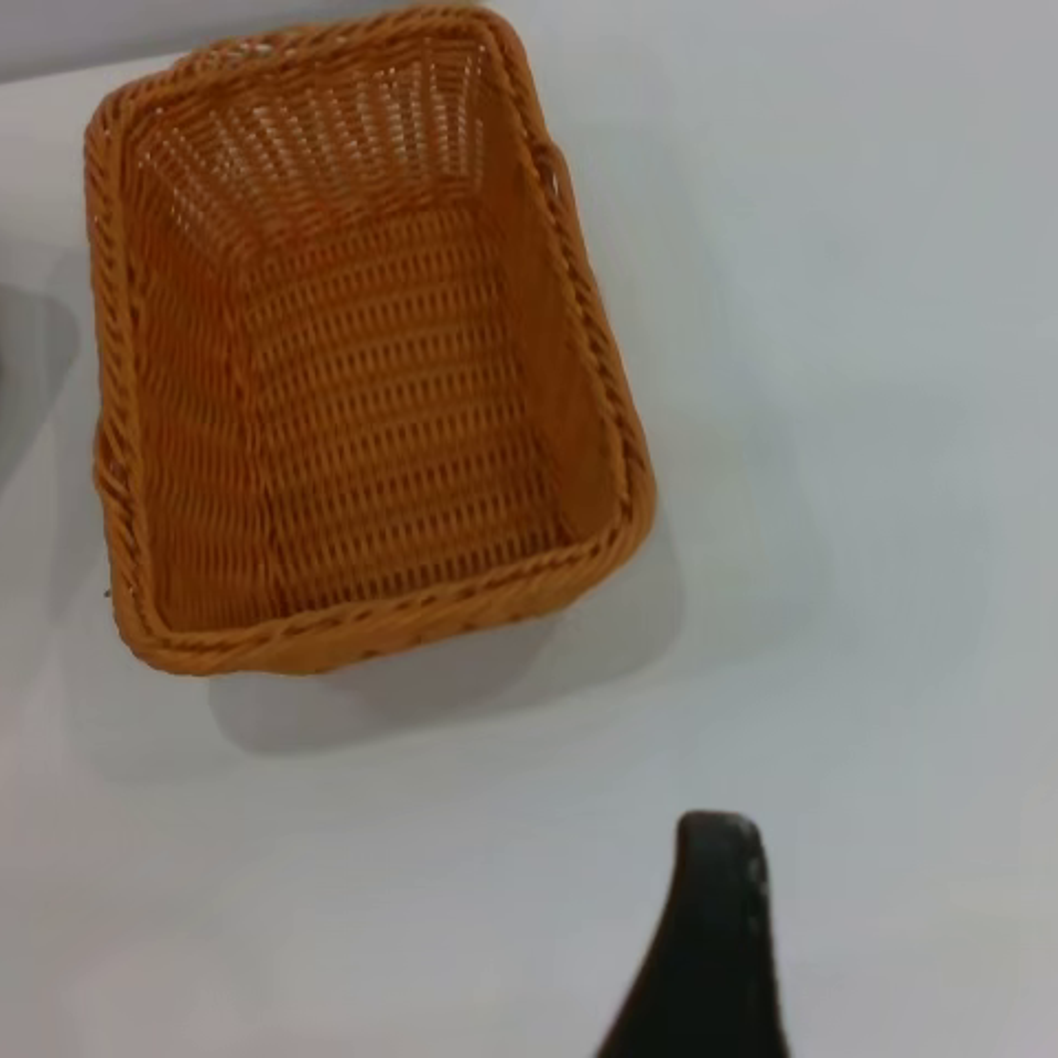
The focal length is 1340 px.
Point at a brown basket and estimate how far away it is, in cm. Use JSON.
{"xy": [373, 450], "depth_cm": 59.2}
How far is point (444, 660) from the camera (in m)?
0.546
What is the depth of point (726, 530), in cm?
56.2
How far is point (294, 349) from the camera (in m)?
0.624
